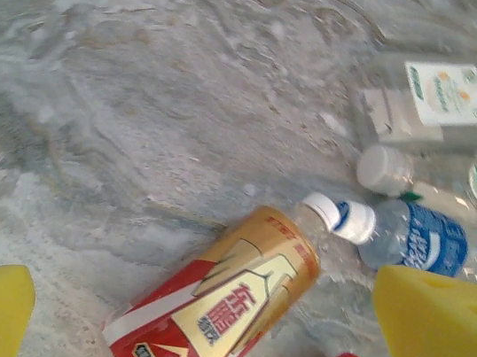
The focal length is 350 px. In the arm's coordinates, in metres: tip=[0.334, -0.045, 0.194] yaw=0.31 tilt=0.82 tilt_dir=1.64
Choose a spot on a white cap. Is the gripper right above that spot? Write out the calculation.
White cap: at (322, 209)
Where the gripper would land: (142, 281)
Gap right in the image ≈ 0.124 m
Gap up in the image ≈ 0.050 m
Image right, in the arm's axes = (cos(yaw), sin(yaw)) = (cos(0.31), sin(0.31)) = (0.952, 0.305)
Image up, in the arm's axes = (-sin(yaw), cos(yaw)) = (-0.305, 0.952)
Move = gap right × image right + gap up × image up = 0.124 × (0.952, 0.305) + 0.050 × (-0.305, 0.952) = (0.103, 0.085) m
New position = tip + move = (0.334, -0.045) + (0.103, 0.085) = (0.437, 0.040) m
Distance to move = √(0.103² + 0.085²) = 0.134 m
Lined up (within 0.02 m)? 0.134 ≥ 0.02, so no
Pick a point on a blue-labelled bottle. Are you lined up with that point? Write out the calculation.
Blue-labelled bottle: at (415, 238)
Where the gripper would land: (142, 281)
Gap right in the image ≈ 0.194 m
Gap up in the image ≈ 0.030 m
Image right, in the arm's axes = (cos(yaw), sin(yaw)) = (cos(0.31), sin(0.31)) = (0.952, 0.305)
Image up, in the arm's axes = (-sin(yaw), cos(yaw)) = (-0.305, 0.952)
Move = gap right × image right + gap up × image up = 0.194 × (0.952, 0.305) + 0.030 × (-0.305, 0.952) = (0.176, 0.088) m
New position = tip + move = (0.334, -0.045) + (0.176, 0.088) = (0.510, 0.043) m
Distance to move = √(0.176² + 0.088²) = 0.197 m
Lined up (within 0.02 m)? 0.197 ≥ 0.02, so no
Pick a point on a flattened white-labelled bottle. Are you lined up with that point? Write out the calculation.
Flattened white-labelled bottle: at (433, 97)
Where the gripper would land: (142, 281)
Gap right in the image ≈ 0.245 m
Gap up in the image ≈ 0.157 m
Image right, in the arm's axes = (cos(yaw), sin(yaw)) = (cos(0.31), sin(0.31)) = (0.952, 0.305)
Image up, in the arm's axes = (-sin(yaw), cos(yaw)) = (-0.305, 0.952)
Move = gap right × image right + gap up × image up = 0.245 × (0.952, 0.305) + 0.157 × (-0.305, 0.952) = (0.185, 0.224) m
New position = tip + move = (0.334, -0.045) + (0.185, 0.224) = (0.519, 0.179) m
Distance to move = √(0.185² + 0.224²) = 0.291 m
Lined up (within 0.02 m)? 0.291 ≥ 0.02, so no
